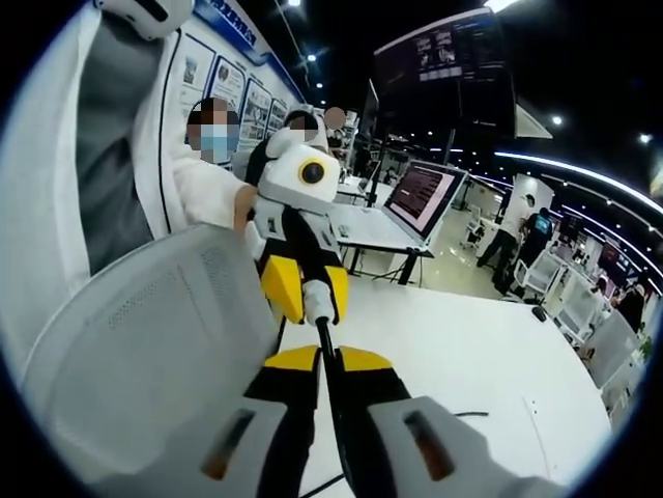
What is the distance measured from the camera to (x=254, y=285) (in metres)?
0.347

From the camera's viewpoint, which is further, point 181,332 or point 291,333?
point 291,333

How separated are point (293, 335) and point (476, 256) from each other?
4.146 m

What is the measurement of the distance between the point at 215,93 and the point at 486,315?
7.814 feet

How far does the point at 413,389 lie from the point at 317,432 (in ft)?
0.642

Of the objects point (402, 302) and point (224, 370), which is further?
point (402, 302)

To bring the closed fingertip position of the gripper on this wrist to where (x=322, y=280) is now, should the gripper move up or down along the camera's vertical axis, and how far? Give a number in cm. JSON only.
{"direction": "up", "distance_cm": 3.8}

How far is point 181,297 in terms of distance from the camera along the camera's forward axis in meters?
0.203

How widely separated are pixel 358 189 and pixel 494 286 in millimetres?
2639

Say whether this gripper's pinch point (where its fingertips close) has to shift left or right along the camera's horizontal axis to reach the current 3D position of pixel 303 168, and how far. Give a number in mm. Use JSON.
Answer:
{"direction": "left", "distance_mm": 33}

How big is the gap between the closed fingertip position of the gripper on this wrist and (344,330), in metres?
0.337

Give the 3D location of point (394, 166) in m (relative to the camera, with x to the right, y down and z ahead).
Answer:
(1.333, -1.782, 4.323)

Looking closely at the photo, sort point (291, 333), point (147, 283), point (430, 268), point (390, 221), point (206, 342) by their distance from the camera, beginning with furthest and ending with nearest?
point (430, 268)
point (390, 221)
point (291, 333)
point (206, 342)
point (147, 283)

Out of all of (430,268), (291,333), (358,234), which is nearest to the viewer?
(291,333)

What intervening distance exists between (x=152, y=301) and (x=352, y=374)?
0.210m

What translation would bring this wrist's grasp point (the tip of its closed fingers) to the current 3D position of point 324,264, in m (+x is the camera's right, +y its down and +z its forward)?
(-0.010, -0.050, 0.049)

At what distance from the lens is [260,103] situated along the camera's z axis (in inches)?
87.72

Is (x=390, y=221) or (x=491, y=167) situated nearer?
(x=390, y=221)

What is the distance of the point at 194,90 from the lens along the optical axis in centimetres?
109.6

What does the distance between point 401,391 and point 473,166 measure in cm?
588.8

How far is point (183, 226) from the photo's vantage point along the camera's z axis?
251 mm

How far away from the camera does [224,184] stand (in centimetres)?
25.8

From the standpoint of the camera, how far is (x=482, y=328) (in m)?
0.515

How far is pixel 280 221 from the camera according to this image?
0.628 ft

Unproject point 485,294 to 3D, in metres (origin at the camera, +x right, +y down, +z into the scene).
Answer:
(2.003, 0.584, 2.299)

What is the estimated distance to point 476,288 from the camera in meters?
2.375

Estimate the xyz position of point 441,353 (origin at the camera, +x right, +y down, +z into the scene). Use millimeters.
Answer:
(252, 238, 415)
